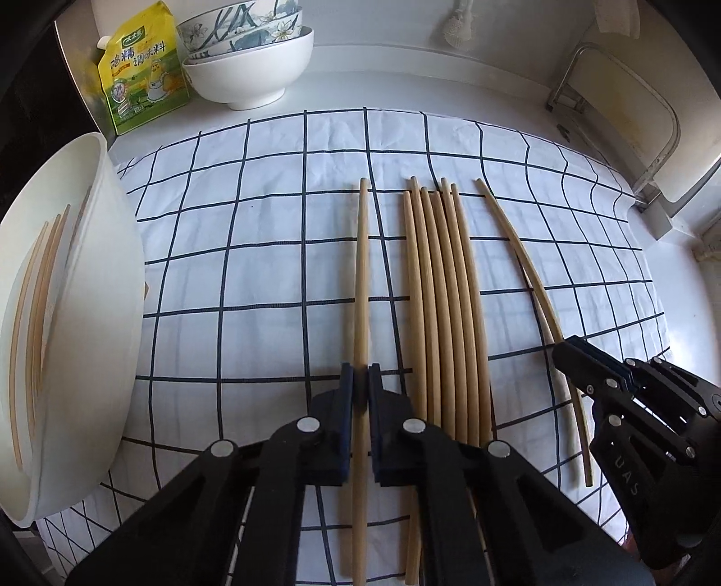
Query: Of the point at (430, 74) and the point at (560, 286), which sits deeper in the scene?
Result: The point at (430, 74)
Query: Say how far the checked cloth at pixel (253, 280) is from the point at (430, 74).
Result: 14.0 inches
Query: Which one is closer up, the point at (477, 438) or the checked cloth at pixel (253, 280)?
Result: The point at (477, 438)
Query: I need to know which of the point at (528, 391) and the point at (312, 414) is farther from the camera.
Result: The point at (528, 391)
